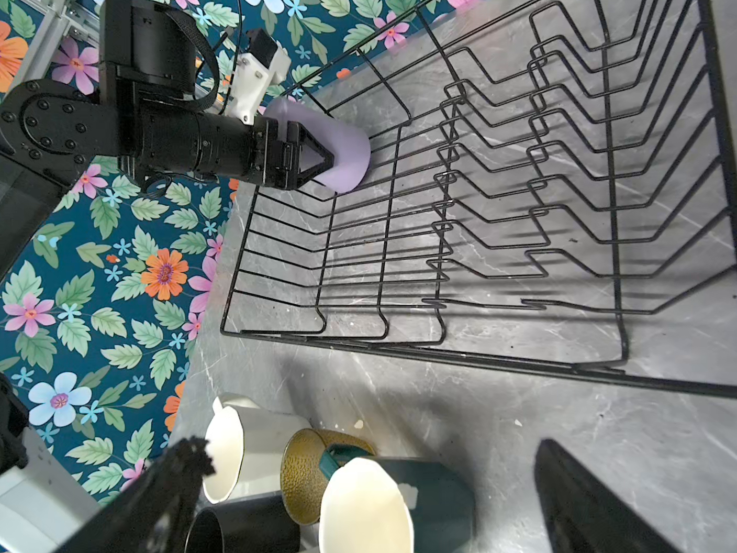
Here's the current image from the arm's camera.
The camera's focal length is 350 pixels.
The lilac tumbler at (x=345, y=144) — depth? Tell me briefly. Around 45.2 cm.
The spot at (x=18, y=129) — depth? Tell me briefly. Around 23.5 cm.
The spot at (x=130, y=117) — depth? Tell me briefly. Around 28.2 cm.
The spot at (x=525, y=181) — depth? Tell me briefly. Around 34.8 cm.
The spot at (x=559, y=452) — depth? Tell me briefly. Around 9.6 cm.
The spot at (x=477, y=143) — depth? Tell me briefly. Around 39.7 cm.
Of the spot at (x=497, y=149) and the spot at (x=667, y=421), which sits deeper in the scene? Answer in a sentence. The farther one is the spot at (x=497, y=149).
